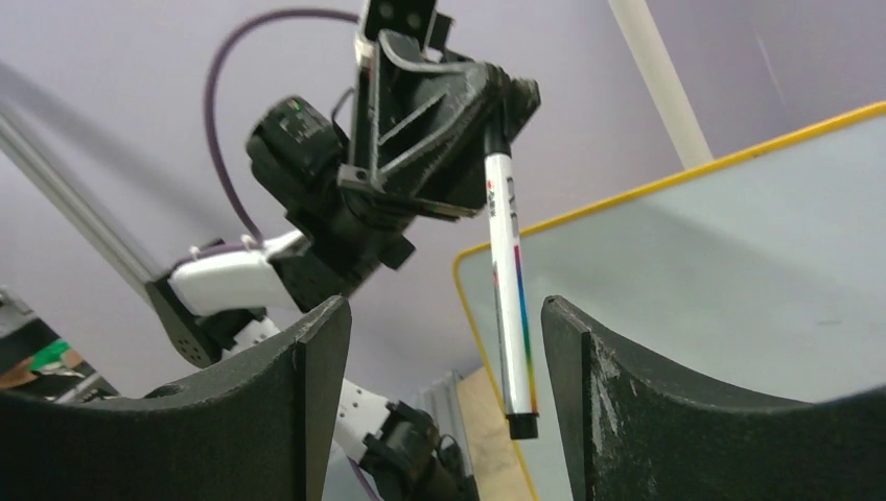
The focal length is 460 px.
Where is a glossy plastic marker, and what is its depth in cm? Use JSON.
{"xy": [518, 378], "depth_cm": 13.7}
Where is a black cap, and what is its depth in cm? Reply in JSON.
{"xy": [521, 422], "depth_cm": 13.4}
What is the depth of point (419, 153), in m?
0.20
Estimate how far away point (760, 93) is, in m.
0.76
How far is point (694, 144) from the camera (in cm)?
37.8
